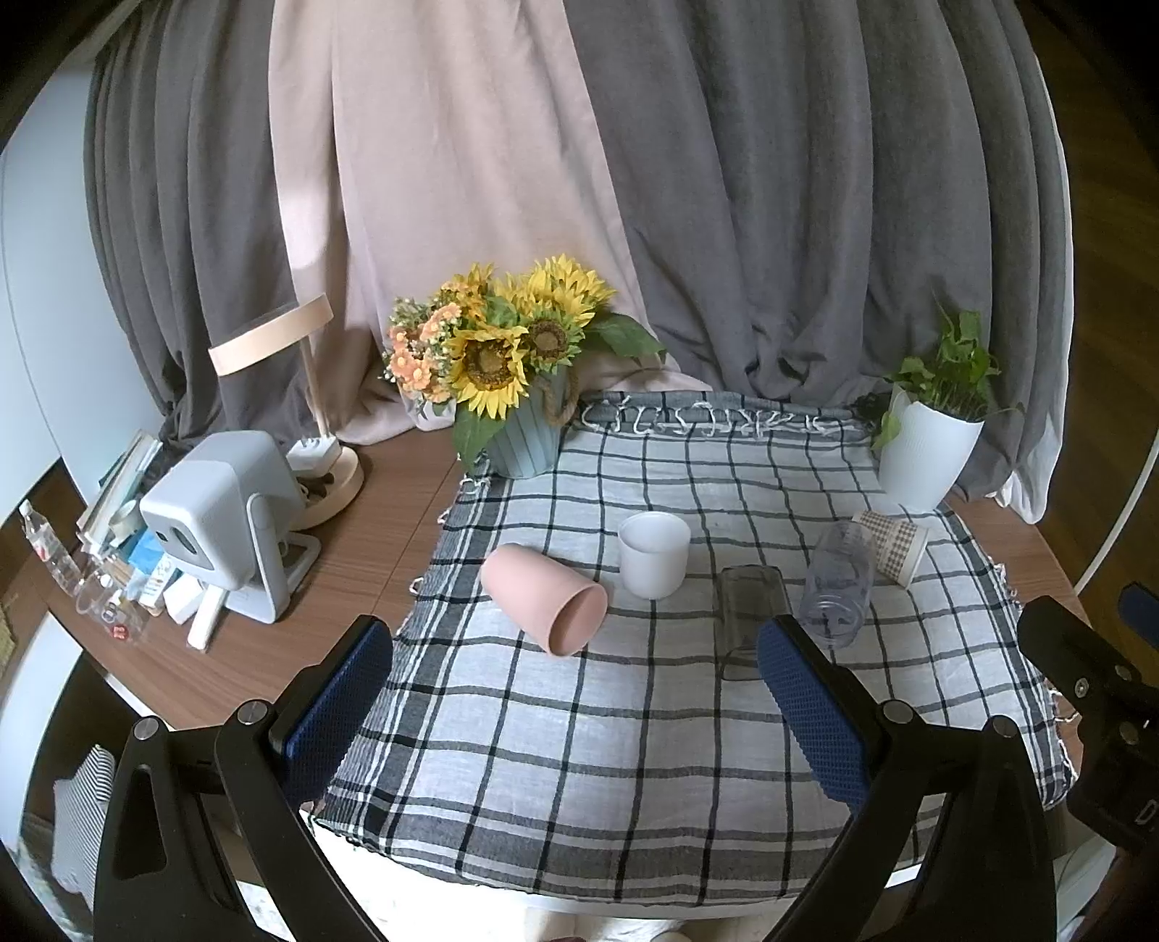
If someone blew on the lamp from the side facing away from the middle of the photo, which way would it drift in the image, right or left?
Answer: Right
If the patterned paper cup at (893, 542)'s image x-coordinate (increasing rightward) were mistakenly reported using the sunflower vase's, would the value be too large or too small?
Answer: Too small
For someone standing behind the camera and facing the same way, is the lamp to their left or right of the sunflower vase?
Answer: Left
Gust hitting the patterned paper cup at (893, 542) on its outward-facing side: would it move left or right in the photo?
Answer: Left
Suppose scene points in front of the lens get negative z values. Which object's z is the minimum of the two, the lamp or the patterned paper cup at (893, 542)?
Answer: The lamp
